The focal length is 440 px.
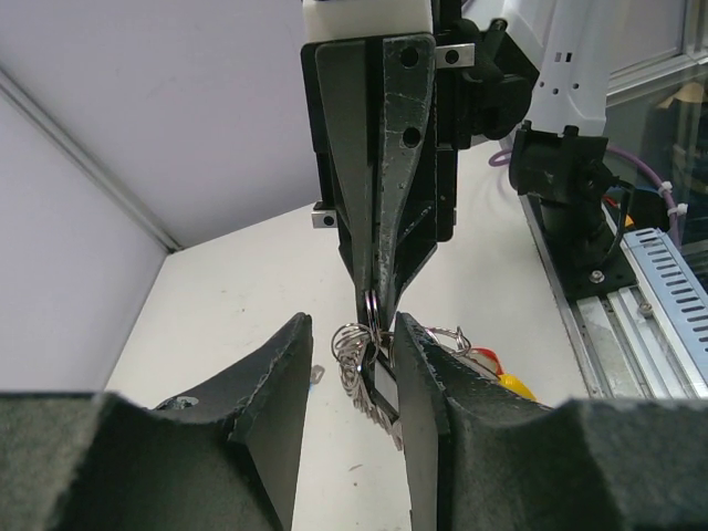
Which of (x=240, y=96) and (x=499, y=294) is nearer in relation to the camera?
(x=499, y=294)

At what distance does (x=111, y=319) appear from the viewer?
0.795m

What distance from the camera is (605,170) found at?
0.422 m

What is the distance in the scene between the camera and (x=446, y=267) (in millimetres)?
565

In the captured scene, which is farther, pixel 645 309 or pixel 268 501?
pixel 645 309

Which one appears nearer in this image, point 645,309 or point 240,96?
point 645,309

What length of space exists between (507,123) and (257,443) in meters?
0.294

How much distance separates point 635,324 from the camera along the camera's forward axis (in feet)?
1.362

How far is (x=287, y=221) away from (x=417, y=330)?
70.4 centimetres

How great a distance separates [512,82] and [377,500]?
0.376 m

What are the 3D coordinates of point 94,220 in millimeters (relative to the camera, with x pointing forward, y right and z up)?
(817, -494, 93)

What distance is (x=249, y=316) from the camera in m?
0.674

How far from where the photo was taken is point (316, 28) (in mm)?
187

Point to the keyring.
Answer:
[354, 342]

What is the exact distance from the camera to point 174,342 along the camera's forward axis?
716 millimetres

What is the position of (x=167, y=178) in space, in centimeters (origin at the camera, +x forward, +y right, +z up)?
(85.3, -36.9, 18.0)

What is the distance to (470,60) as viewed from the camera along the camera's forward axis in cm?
19.5

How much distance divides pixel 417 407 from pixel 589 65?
16.29 inches
